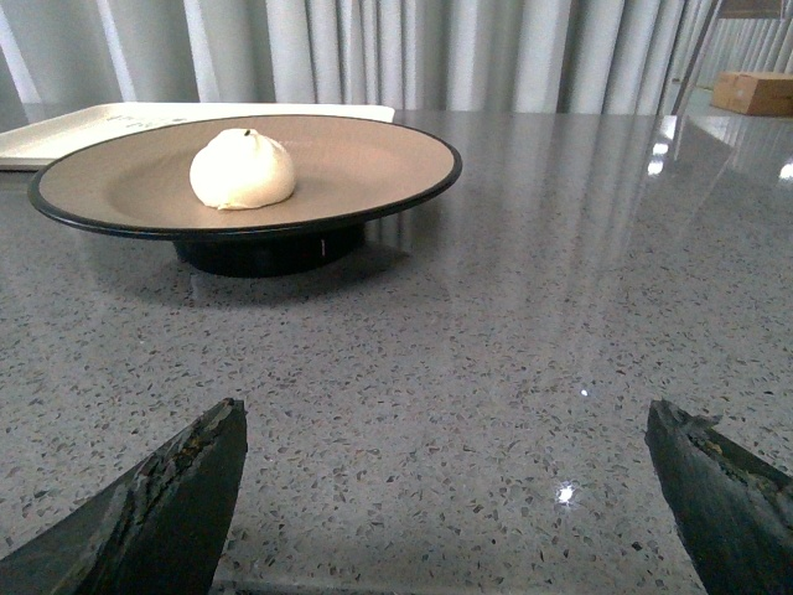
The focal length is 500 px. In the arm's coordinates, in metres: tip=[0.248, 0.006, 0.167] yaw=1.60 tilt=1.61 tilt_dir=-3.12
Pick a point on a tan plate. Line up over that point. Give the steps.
Tan plate: pixel (364, 170)
Spot straight below the gripper: (433, 571)
Gap right in the picture ≈ -0.030 m
Gap up in the picture ≈ 0.253 m
Picture right, in the arm's axes = (cos(yaw), sin(yaw)) = (cos(1.60), sin(1.60)) = (-0.029, 1.000)
Picture up, in the arm's axes = (-sin(yaw), cos(yaw)) = (-1.000, -0.029)
Move = gap right * picture right + gap up * picture up = -0.030 * (-0.029, 1.000) + 0.253 * (-1.000, -0.029) = (-0.252, -0.037) m
New position = tip + move = (0.248, 0.006) + (-0.252, -0.037) = (-0.004, -0.031) m
Length of the move = sqrt((-0.252)^2 + (-0.037)^2) = 0.255 m
Lined up already (within 0.02 m)? 0.255 >= 0.02, so no
